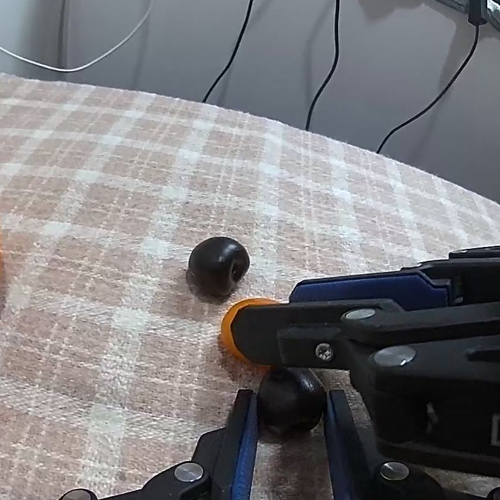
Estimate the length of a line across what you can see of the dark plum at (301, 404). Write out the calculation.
Real span: about 2.2 cm
Opposite edges: (257, 404), (326, 404)
Span in the image = 326 - 257 = 69 px
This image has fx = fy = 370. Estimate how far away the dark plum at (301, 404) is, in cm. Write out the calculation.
Distance from the camera = focal length * real span / span in the image = 370 * 2.2 / 69 = 11.8 cm
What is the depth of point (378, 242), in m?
0.206
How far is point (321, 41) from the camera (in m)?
0.350
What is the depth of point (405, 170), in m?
0.283
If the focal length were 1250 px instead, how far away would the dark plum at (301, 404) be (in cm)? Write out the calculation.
Distance from the camera = focal length * real span / span in the image = 1250 * 2.2 / 69 = 39.9 cm
